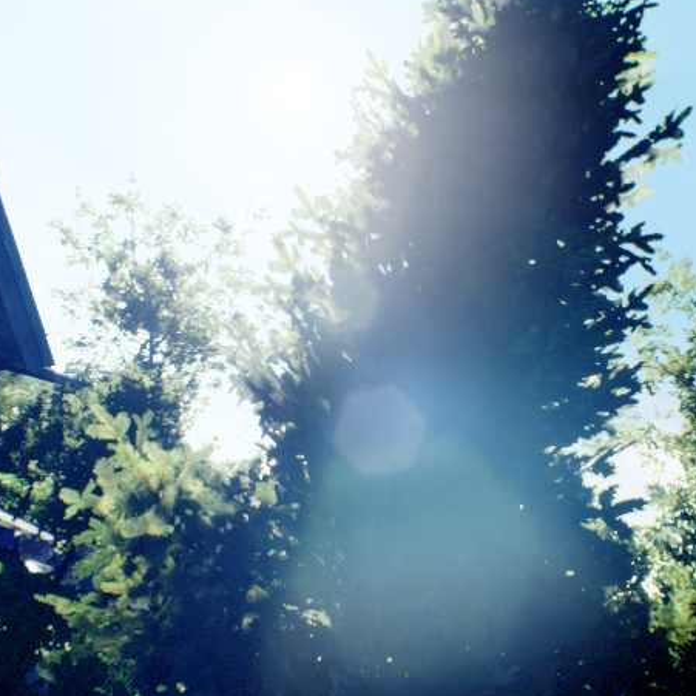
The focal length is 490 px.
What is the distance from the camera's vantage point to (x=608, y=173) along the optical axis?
6.98 metres

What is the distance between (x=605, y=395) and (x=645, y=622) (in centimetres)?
235

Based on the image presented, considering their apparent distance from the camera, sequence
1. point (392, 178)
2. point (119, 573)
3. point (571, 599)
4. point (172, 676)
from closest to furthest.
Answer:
point (172, 676)
point (571, 599)
point (119, 573)
point (392, 178)

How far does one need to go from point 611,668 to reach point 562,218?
16.8 feet

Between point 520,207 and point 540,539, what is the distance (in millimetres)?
3754

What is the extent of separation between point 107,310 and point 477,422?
3827 cm

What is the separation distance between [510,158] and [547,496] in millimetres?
4869

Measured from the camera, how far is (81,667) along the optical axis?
7.65 metres

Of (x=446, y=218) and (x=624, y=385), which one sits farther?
(x=624, y=385)

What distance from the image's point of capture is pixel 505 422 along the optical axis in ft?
15.4

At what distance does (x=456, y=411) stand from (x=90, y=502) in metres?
3.49

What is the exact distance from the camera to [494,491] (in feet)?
13.2

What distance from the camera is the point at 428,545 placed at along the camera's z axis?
3.71 meters

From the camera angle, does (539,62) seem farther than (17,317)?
No

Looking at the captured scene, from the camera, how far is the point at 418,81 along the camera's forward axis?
6.61m

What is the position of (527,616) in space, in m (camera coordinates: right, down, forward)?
(1.64, 2.45, 4.42)

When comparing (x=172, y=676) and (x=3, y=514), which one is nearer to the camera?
(x=172, y=676)

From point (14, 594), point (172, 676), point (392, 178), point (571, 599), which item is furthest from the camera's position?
point (14, 594)

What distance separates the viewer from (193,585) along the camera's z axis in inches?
146

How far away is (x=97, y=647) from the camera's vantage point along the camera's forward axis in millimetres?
4240

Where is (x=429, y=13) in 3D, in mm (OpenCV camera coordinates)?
(1311, -5268, 7835)

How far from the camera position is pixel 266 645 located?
4.17 m

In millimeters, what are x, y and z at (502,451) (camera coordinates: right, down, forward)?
(1499, 997, 4699)
